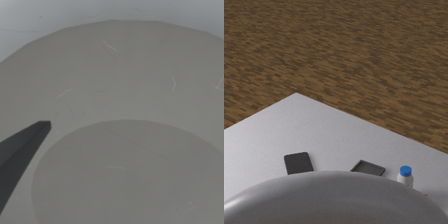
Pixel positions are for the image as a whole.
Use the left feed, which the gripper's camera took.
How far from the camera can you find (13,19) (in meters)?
0.160

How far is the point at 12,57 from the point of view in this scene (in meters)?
0.152

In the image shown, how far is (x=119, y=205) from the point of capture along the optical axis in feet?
0.624

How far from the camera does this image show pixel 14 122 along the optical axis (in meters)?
0.172

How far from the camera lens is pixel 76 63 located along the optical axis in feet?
0.490

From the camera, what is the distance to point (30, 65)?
0.153 metres
